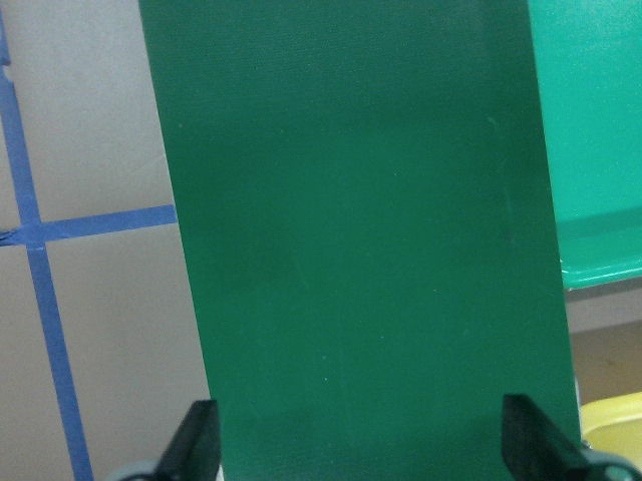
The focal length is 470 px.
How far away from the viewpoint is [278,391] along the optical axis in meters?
0.187

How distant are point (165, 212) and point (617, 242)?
24.7cm

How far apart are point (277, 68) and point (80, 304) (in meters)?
0.167

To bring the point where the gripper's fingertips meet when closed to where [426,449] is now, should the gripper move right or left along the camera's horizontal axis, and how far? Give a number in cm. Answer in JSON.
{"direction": "right", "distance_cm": 3.1}

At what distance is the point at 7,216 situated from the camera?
245 millimetres

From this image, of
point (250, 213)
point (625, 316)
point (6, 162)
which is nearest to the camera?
point (250, 213)

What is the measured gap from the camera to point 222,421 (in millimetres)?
186

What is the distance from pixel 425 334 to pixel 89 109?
0.203 metres

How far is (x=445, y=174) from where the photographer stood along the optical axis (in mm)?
185

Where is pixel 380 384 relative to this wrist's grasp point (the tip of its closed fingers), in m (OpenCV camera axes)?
(0.012, 0.001, 0.029)

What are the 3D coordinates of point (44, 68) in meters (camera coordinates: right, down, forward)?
(-0.145, -0.090, 0.241)

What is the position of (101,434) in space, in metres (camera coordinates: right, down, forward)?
(-0.122, 0.107, 0.256)

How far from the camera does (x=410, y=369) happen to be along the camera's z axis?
0.622ft

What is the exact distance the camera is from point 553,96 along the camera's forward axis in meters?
0.255

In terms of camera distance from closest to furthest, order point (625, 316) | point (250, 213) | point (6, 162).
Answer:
1. point (250, 213)
2. point (6, 162)
3. point (625, 316)

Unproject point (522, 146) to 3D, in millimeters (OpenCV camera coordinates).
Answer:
(79, -37, 185)

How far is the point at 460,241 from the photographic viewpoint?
18.7 centimetres

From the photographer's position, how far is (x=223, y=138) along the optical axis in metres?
0.179

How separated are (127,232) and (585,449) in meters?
0.241

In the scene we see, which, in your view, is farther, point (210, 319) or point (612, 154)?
point (612, 154)

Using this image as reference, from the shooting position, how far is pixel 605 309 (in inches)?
10.59

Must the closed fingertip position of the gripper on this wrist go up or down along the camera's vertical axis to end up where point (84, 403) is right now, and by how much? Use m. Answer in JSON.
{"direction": "down", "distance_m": 0.031}

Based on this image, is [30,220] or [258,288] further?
[30,220]

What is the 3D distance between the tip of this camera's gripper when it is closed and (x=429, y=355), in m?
0.045

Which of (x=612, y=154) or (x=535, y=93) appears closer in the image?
(x=535, y=93)

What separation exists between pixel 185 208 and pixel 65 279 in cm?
11.5

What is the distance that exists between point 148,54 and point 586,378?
281 millimetres
